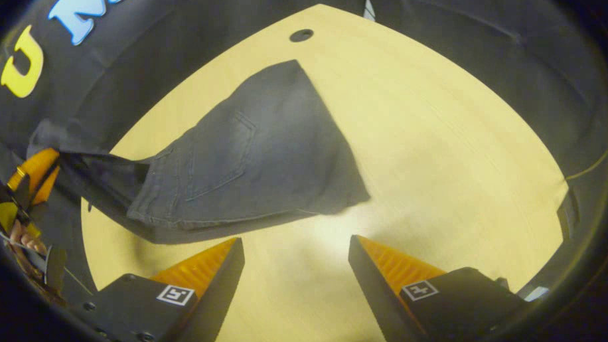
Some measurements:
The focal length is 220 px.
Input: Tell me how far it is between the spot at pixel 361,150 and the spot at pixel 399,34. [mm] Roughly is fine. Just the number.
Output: 299
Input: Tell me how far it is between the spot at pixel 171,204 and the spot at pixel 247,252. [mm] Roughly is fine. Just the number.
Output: 136
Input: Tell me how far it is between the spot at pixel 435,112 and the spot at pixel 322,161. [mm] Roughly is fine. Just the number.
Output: 166
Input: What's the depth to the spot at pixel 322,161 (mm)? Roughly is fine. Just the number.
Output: 219
